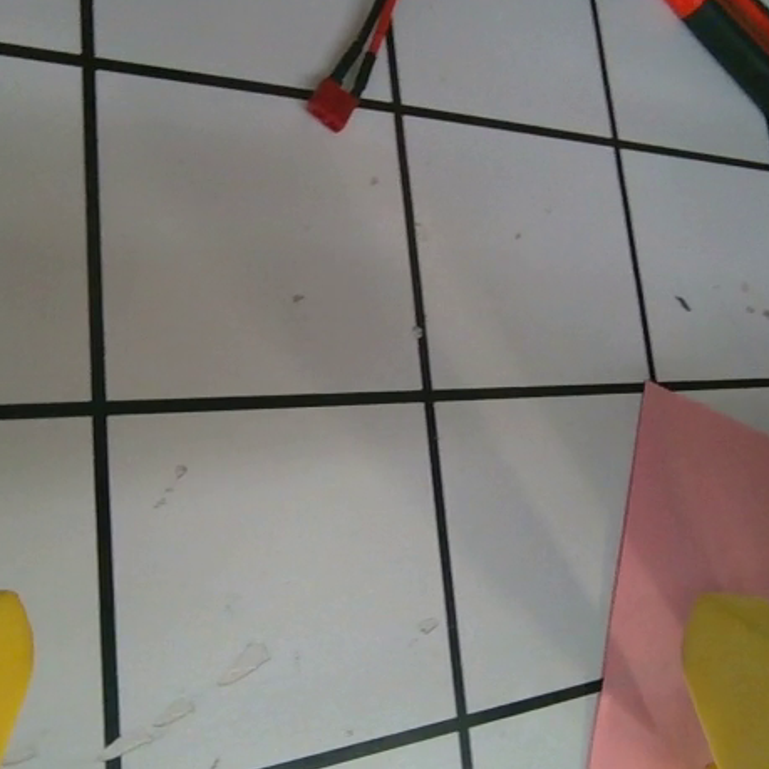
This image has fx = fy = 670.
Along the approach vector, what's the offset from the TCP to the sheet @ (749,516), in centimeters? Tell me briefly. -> The along-axis distance from the fingertips to the sheet @ (749,516) works out to 14.2 cm.
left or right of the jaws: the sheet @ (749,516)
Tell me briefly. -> With the gripper as reference, the sheet @ (749,516) sits to the right.
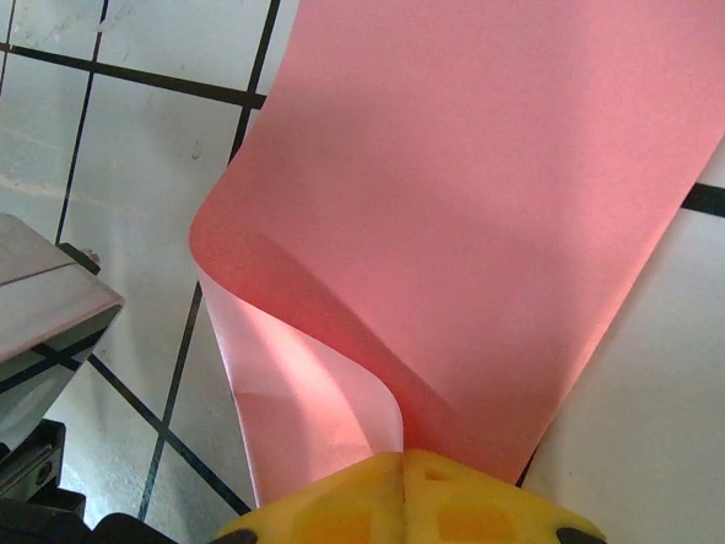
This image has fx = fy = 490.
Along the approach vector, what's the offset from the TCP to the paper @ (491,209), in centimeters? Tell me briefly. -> The along-axis distance from the fingertips to the paper @ (491,209) works out to 1.8 cm.
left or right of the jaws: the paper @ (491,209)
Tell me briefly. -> With the gripper as reference, the paper @ (491,209) sits to the right.
